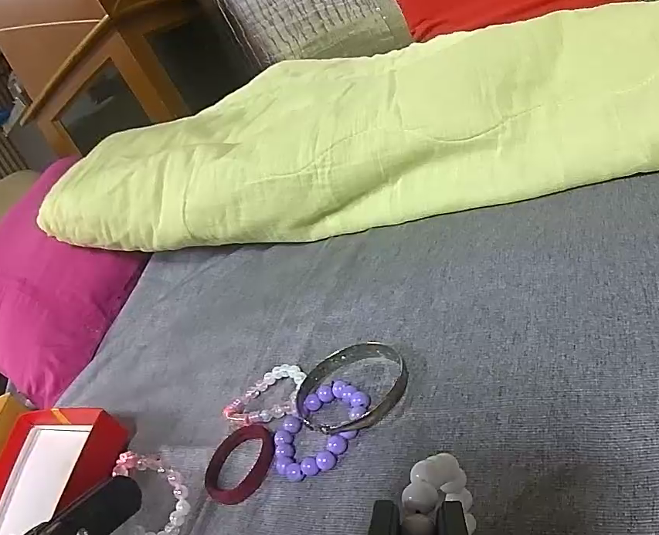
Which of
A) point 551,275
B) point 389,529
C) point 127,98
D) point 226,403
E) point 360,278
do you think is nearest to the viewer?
point 389,529

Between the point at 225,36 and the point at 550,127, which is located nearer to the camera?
the point at 550,127

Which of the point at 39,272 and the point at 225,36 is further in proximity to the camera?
the point at 225,36

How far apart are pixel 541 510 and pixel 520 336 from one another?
3.69 inches

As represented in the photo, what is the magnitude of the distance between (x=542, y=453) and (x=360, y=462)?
8.3 centimetres

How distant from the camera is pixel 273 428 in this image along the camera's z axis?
0.834ft

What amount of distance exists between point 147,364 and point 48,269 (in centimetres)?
26.8

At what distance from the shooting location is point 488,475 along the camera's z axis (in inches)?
6.41

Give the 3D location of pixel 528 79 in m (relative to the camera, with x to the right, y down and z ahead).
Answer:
(0.148, -0.160, 0.340)

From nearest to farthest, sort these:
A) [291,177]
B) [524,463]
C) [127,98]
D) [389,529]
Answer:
[389,529], [524,463], [291,177], [127,98]

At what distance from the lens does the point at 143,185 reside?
478 millimetres

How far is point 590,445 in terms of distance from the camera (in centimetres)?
15.0

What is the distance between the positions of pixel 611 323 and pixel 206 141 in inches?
16.98

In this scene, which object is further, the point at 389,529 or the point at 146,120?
the point at 146,120

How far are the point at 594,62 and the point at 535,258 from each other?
0.624 ft

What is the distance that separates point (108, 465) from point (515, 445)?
11.33 inches

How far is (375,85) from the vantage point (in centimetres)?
40.4

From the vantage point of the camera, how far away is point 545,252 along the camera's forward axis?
25.8 cm

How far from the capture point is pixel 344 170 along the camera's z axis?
380 millimetres

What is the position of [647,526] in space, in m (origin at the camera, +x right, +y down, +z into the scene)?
(0.104, 0.081, 0.113)

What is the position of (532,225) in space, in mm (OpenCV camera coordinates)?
(128, -32, 287)

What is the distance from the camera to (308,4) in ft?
2.92

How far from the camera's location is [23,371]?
50.6cm
